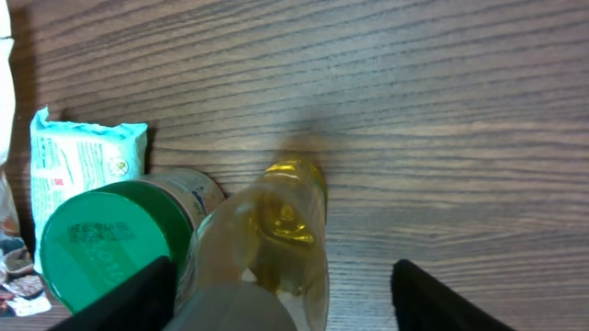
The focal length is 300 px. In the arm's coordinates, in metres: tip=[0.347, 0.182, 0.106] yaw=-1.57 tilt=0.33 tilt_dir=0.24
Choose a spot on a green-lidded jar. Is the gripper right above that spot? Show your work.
Green-lidded jar: pixel (123, 224)
Spot straight below the gripper: (305, 196)
Error right in the image ≈ -0.077 m
Error up in the image ≈ 0.003 m
Image right, in the arm's axes = (cos(yaw), sin(yaw)) = (cos(-1.57), sin(-1.57)) = (0.001, -1.000)
Image up, in the arm's axes = (-sin(yaw), cos(yaw)) = (1.000, 0.001)
Move = error right * image right + error up * image up = -0.077 * (0.001, -1.000) + 0.003 * (1.000, 0.001) = (0.003, 0.077) m
Goal = tip + move = (0.347, 0.182) + (0.003, 0.077) = (0.350, 0.259) m
Distance to move = sqrt(0.003^2 + 0.077^2) = 0.077 m
Lined up (within 0.02 m)? 0.077 >= 0.02, so no
